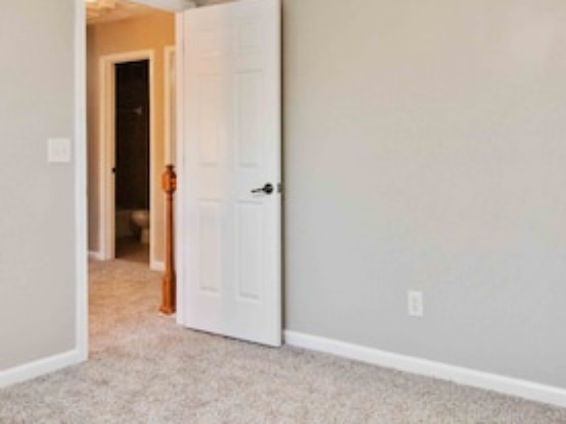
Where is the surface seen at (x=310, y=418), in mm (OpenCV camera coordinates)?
(123, 863, 2730)

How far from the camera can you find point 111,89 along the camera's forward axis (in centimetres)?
640

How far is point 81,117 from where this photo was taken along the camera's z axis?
3.44 metres

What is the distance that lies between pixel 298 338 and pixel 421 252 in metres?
0.95

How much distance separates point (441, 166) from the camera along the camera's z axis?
121 inches

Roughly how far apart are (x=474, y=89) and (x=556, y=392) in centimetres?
142

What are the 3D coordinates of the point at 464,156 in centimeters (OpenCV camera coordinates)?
(88, -27, 300)

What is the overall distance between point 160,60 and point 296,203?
2.88 meters

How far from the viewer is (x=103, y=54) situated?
6347 millimetres

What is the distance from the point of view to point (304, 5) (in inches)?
139

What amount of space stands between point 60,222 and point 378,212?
65.8 inches

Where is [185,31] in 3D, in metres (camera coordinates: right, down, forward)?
(-0.60, -1.14, 3.93)

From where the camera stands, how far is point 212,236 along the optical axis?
3946 mm

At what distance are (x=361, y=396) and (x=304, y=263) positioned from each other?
3.02 ft

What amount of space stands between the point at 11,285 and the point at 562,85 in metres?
2.76

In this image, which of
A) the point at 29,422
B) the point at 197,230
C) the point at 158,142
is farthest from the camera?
the point at 158,142

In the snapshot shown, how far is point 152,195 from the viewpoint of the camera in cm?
621

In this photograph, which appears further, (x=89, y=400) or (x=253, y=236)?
(x=253, y=236)

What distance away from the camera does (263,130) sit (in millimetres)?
3646

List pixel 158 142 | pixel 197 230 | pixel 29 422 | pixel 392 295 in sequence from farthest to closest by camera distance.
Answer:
pixel 158 142 → pixel 197 230 → pixel 392 295 → pixel 29 422

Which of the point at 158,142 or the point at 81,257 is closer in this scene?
the point at 81,257

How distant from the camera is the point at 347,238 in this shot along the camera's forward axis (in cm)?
347

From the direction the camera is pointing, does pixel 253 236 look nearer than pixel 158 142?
Yes
